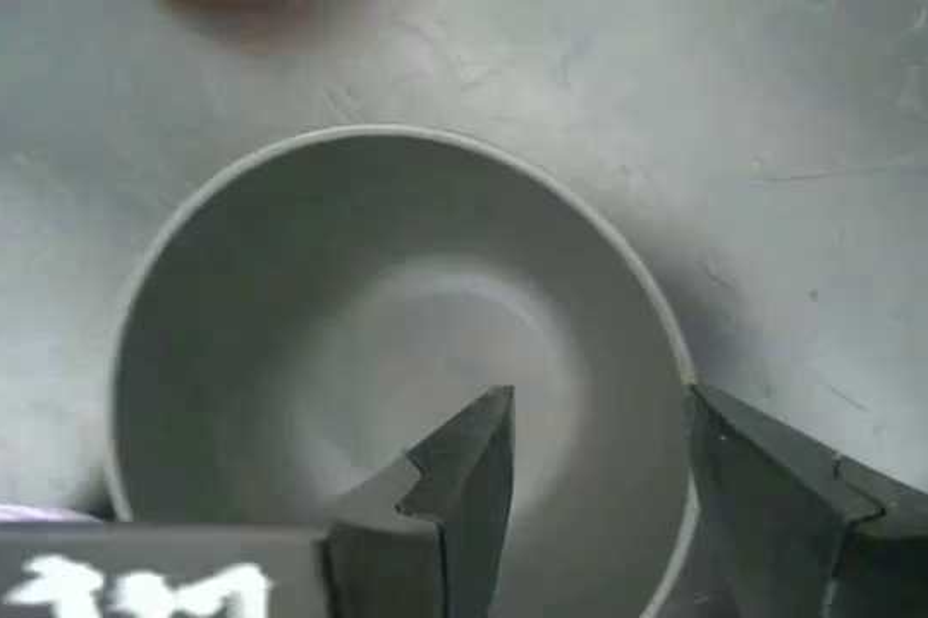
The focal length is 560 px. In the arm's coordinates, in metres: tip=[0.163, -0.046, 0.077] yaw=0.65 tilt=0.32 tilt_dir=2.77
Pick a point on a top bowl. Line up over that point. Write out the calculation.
Top bowl: at (380, 275)
Spot straight below the gripper: (613, 355)
Error right in the picture ≈ -0.074 m
Error up in the picture ≈ 0.023 m
Picture right, in the arm's axes = (cos(yaw), sin(yaw)) = (cos(0.65), sin(0.65)) = (0.796, 0.605)
Picture up, in the arm's axes = (-sin(yaw), cos(yaw)) = (-0.605, 0.796)
Move = error right * picture right + error up * picture up = -0.074 * (0.796, 0.605) + 0.023 * (-0.605, 0.796) = (-0.073, -0.026) m
New position = tip + move = (0.163, -0.046) + (-0.073, -0.026) = (0.090, -0.072) m
Length of the move = sqrt((-0.073)^2 + (-0.026)^2) = 0.077 m
Lined up before the move (within 0.02 m)? 0.077 >= 0.02, so no
